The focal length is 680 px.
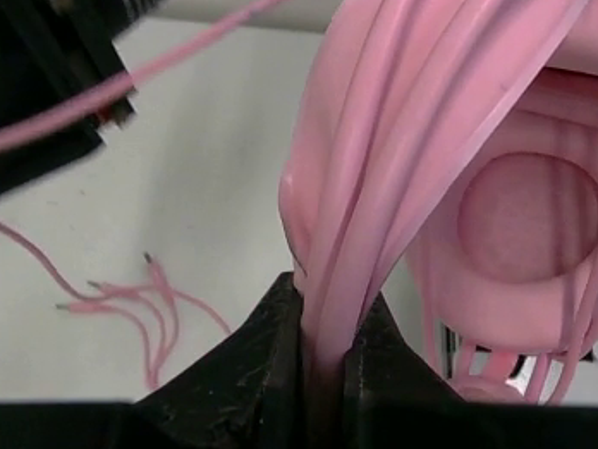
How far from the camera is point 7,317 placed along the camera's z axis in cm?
59.6

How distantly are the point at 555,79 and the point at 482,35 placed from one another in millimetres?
101

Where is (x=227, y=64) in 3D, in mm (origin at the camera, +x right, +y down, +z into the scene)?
(-79, -180, 769)

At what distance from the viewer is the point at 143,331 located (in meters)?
0.59

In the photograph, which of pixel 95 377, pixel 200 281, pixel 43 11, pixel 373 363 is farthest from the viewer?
pixel 200 281

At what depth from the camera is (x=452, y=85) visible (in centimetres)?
10.4

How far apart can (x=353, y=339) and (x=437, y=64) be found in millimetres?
44

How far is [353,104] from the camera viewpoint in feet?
0.35

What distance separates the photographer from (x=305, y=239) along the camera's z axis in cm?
11.9

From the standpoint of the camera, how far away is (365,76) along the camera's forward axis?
0.351 ft

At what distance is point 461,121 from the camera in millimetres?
104

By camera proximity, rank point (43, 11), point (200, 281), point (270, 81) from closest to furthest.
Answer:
point (43, 11) < point (200, 281) < point (270, 81)

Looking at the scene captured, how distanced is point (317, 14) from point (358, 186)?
72.4cm

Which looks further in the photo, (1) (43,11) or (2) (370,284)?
(1) (43,11)

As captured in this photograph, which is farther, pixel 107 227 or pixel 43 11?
pixel 107 227

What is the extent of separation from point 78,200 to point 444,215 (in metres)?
0.51

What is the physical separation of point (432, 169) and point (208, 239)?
0.55m

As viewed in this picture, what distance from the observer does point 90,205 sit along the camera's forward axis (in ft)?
2.16

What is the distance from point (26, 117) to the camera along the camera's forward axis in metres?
0.27

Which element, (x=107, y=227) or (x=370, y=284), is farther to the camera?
(x=107, y=227)

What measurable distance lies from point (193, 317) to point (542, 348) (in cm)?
41.7

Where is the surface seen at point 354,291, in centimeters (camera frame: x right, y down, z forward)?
(0.9, 1.0, 10.3)

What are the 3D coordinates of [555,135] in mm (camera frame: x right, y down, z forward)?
(83, -29, 212)
